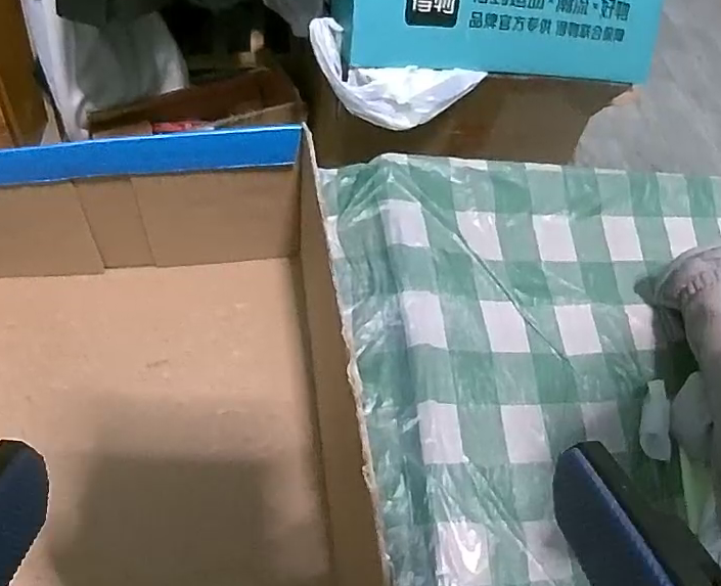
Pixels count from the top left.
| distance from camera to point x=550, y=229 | 42.5 centimetres. |
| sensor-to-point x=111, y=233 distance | 34.4 centimetres. |
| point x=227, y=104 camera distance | 77.5 centimetres. |
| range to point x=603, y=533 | 8.9 centimetres. |
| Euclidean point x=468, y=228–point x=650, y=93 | 97.9 centimetres. |
